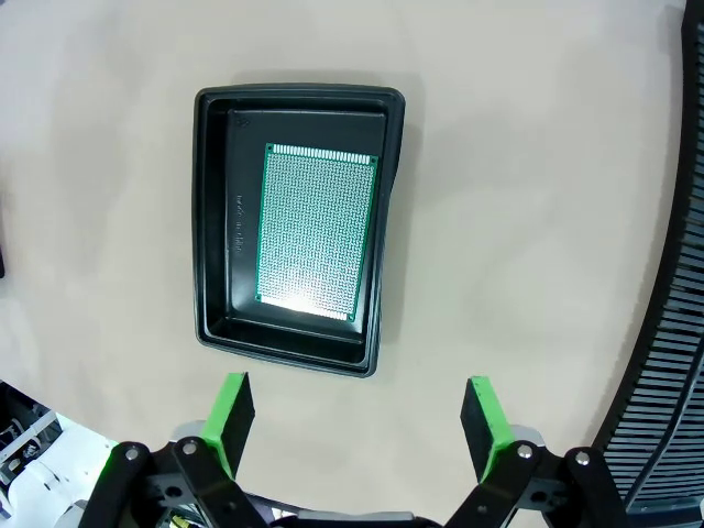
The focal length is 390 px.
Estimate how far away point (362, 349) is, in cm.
28.1
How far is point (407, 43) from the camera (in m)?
0.224
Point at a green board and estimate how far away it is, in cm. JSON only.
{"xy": [316, 189], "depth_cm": 26.5}
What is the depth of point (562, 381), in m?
0.267
